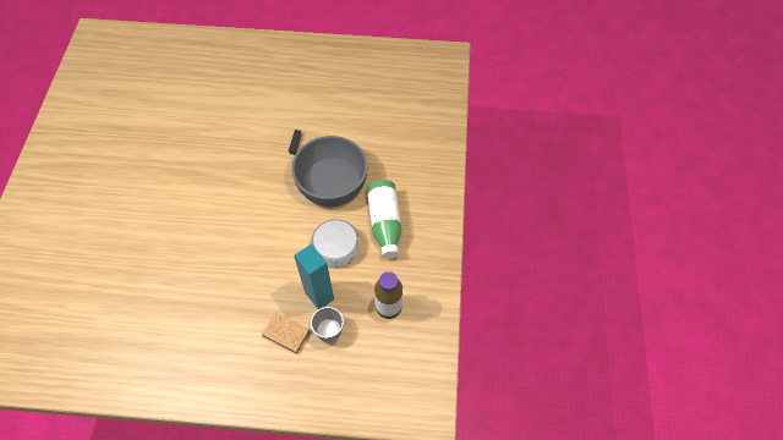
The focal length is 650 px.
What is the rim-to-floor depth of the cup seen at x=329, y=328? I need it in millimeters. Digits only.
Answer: 40
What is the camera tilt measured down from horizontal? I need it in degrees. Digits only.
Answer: 61
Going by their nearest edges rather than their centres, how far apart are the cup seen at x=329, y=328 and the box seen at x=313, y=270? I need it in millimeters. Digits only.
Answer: 14
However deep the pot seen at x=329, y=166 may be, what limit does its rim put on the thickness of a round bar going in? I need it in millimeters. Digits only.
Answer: 132
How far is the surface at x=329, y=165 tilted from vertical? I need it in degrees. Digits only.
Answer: 89
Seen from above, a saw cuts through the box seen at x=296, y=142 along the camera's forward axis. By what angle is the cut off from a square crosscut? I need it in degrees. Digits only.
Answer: 80
